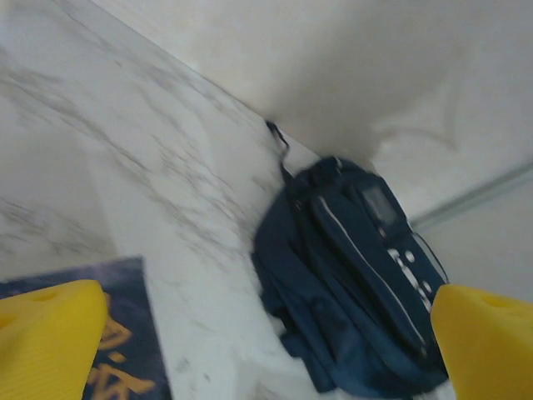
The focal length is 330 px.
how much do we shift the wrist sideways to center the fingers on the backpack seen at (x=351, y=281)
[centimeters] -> Right: 9.9 centimetres.
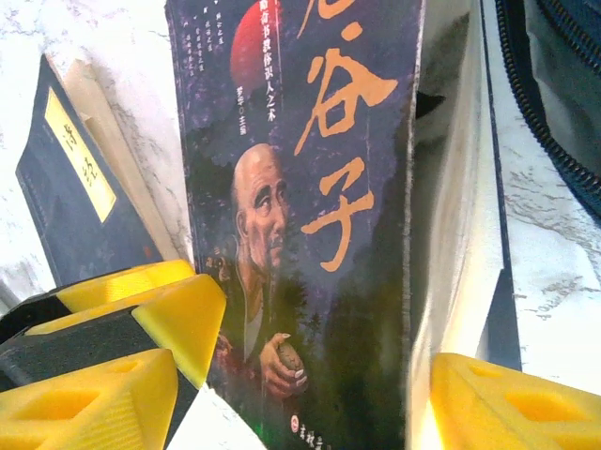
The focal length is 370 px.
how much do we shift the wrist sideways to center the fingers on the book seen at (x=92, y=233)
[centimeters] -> Left: 14.0 centimetres.
